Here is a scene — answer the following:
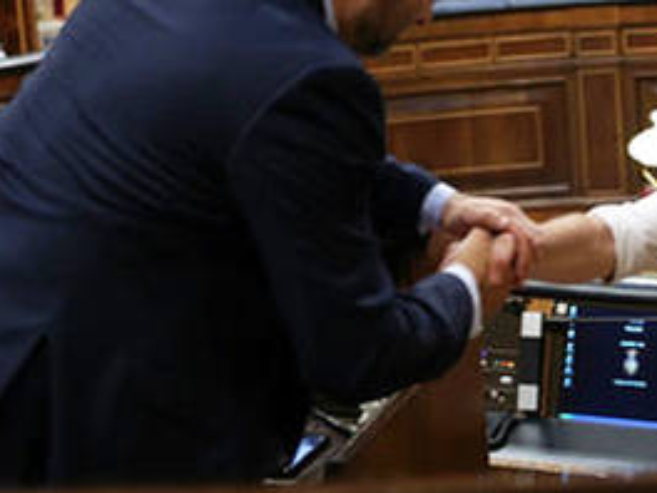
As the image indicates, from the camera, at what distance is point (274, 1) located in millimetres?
1539

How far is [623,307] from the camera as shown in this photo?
298 cm

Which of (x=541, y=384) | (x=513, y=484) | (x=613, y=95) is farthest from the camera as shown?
(x=613, y=95)

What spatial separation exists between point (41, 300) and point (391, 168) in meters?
0.53

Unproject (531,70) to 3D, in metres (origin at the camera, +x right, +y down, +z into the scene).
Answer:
(0.69, -0.60, 6.35)

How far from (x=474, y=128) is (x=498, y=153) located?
4.8 inches

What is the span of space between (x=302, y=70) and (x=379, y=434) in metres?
0.67

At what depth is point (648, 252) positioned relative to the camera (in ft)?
6.77

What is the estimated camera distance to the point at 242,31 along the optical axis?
1.50m

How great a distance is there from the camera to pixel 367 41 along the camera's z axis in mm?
1650

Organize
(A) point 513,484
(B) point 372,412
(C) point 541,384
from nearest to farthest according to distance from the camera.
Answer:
1. (A) point 513,484
2. (B) point 372,412
3. (C) point 541,384

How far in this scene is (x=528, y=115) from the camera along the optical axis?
638cm

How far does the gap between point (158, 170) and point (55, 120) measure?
110 mm

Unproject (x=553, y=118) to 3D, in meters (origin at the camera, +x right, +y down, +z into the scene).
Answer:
(0.77, -0.44, 6.37)

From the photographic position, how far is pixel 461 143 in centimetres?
643

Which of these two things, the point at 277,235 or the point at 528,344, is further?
the point at 528,344

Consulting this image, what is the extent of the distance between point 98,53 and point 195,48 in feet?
0.30

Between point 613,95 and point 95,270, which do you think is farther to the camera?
point 613,95

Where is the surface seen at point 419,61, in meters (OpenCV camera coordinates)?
(0.31, -0.63, 6.39)

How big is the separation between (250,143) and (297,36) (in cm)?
11

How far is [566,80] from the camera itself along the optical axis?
6343mm

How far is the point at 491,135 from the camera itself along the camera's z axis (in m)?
6.41

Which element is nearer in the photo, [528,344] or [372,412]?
[372,412]
